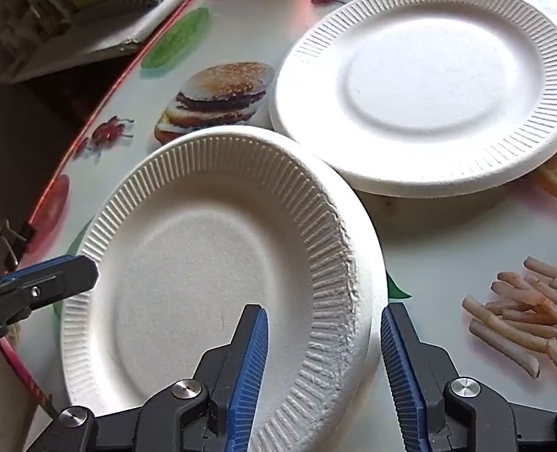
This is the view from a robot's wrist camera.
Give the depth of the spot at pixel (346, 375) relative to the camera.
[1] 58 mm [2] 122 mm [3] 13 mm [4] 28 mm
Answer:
[2] 122 mm
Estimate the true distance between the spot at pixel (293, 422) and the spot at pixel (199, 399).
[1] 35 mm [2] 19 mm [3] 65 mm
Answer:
[3] 65 mm
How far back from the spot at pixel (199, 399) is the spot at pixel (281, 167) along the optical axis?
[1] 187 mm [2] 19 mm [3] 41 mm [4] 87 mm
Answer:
[4] 87 mm
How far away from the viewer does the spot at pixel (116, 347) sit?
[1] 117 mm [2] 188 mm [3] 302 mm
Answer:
[2] 188 mm
